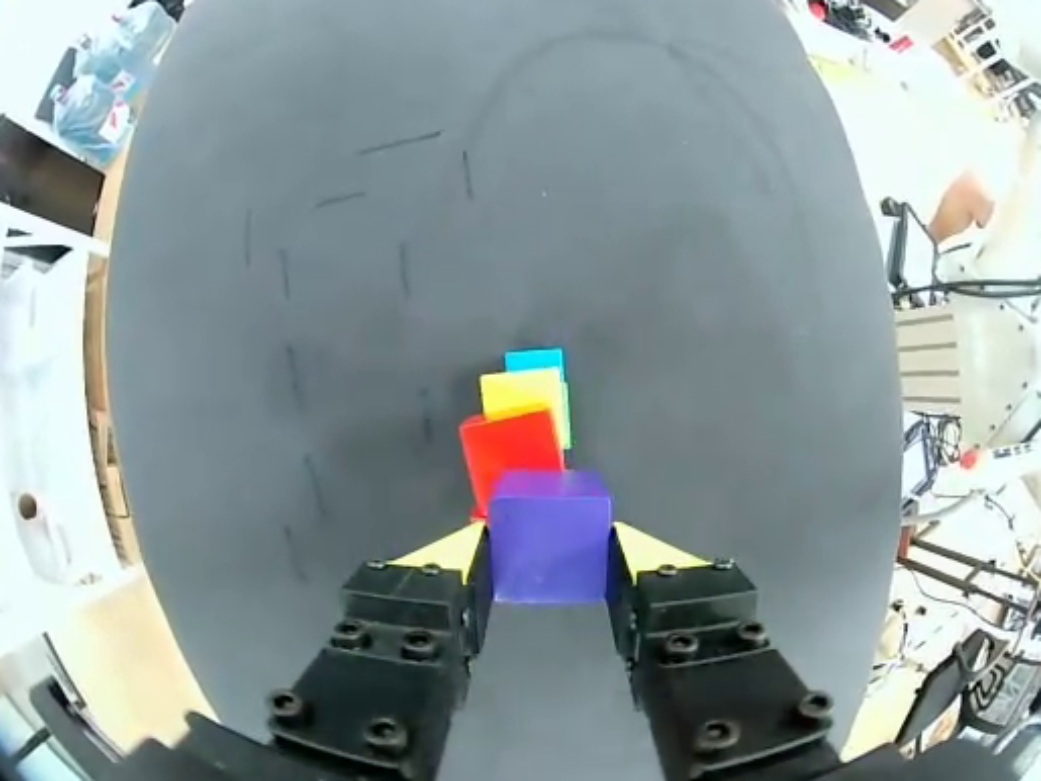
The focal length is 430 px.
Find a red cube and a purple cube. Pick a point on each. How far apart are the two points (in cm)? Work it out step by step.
Red cube: pixel (512, 456), depth: about 13.0 cm
Purple cube: pixel (548, 537), depth: about 9.2 cm
Difference across the image: about 1.6 cm
Depth difference = 13.0 - 9.2 = 3.8 cm
Straight-line distance = sqrt(difference across the image^2 + depth difference^2) = sqrt(1.6^2 + 3.8^2) = 4.1 cm
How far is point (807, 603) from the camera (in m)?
0.262
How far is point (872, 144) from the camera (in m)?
1.112
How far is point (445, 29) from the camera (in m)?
0.253
